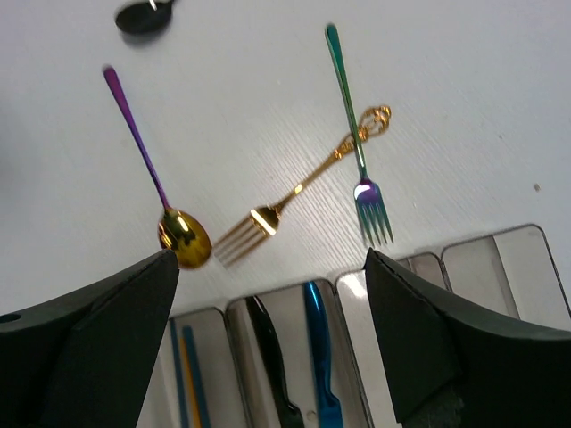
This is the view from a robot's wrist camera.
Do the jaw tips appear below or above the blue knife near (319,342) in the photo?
Above
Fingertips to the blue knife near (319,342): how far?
Approx. 7 inches
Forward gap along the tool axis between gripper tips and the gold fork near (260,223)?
Approx. 4 inches
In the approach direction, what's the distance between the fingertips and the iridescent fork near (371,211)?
Approx. 5 inches
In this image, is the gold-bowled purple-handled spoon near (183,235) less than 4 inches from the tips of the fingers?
No
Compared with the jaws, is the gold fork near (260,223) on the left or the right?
Left
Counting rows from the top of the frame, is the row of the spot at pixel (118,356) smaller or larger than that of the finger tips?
Larger
